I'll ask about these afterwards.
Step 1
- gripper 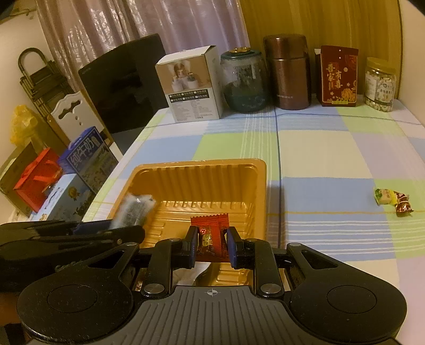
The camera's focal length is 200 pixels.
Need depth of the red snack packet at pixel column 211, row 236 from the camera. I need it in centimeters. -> 14
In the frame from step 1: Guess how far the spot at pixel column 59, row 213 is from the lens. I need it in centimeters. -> 58
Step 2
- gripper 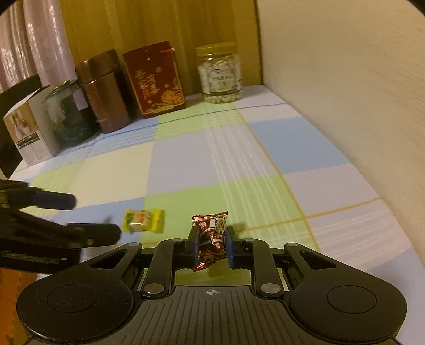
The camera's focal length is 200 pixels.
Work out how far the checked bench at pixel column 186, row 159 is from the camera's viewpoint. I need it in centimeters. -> 30
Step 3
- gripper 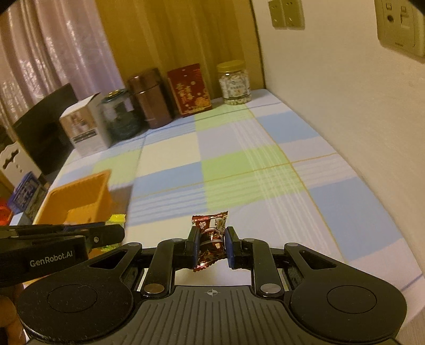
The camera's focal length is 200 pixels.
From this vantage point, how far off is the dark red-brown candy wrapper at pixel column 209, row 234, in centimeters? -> 14
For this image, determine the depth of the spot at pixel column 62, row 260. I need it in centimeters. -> 10
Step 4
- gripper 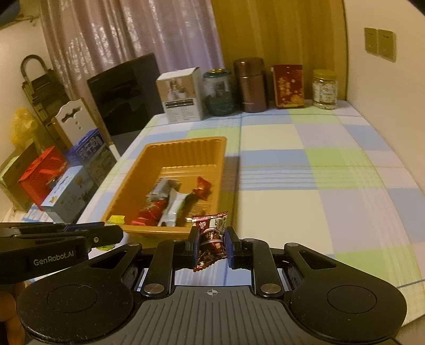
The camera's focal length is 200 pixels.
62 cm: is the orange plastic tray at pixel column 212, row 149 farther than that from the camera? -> No
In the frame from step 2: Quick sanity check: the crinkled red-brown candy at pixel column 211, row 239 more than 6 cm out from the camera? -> Yes
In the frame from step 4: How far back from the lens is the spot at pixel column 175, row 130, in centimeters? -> 68
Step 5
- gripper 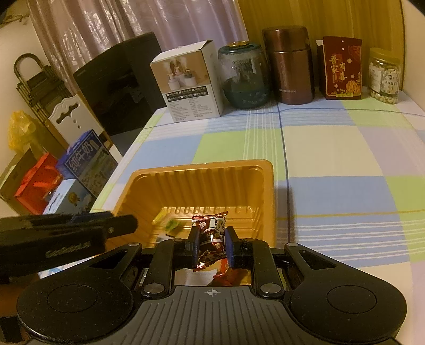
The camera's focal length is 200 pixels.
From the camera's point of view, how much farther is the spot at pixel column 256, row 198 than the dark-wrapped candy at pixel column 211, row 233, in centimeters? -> 12
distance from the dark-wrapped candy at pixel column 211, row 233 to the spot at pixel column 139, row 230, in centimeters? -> 18
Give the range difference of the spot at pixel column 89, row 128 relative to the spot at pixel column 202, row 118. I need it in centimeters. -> 69
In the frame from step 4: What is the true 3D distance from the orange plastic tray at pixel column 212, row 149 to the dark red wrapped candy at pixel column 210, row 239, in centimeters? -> 36
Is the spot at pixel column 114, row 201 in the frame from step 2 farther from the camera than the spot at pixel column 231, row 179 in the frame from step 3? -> No
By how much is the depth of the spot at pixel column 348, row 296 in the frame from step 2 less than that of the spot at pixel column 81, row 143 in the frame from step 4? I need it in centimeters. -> 78
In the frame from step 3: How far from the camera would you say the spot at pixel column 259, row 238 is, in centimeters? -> 28
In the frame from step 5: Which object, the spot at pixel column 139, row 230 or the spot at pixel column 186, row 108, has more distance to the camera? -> spot at pixel column 186, row 108
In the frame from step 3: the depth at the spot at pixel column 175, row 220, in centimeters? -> 34
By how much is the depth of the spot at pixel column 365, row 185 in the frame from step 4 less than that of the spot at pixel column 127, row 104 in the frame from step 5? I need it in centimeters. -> 38
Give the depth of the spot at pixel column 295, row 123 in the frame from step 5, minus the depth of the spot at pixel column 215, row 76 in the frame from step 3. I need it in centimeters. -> -26
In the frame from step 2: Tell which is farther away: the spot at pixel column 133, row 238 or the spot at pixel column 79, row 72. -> spot at pixel column 79, row 72
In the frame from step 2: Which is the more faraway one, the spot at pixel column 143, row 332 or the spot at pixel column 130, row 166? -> spot at pixel column 130, row 166
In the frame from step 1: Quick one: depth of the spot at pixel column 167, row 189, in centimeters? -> 33
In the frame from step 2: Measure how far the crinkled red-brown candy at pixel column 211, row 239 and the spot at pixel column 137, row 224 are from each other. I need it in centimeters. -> 11
